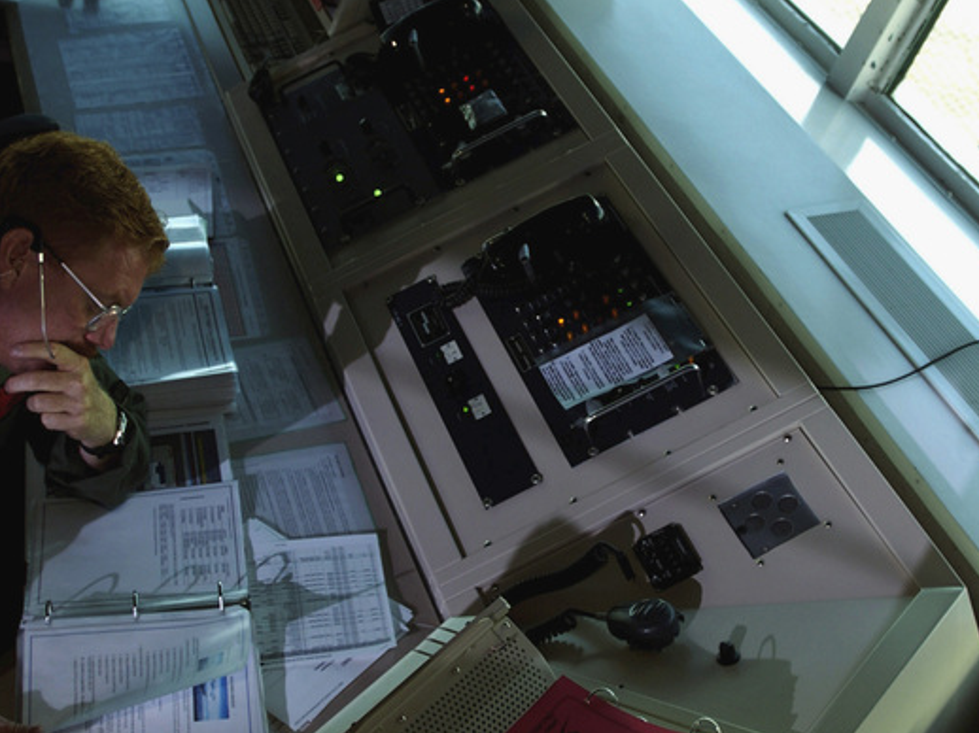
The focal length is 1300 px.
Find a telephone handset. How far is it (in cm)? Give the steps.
Pixel: (556, 244)
Edge pixels: (479, 271), (620, 225)
Size in pixels = √((620 − 479)² + (271 − 225)²) = 148 px
Actual size ≈ 22.3 cm
Depth = focal length × actual size / size in pixels = 1300 × 22.3 / 148 = 195.9 cm
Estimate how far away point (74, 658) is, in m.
1.56
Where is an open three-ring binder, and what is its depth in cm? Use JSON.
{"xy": [137, 647], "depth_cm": 157.5}
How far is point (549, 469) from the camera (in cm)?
177.5
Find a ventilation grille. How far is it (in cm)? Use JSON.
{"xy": [974, 376], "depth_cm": 189.3}
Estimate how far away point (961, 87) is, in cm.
242.9
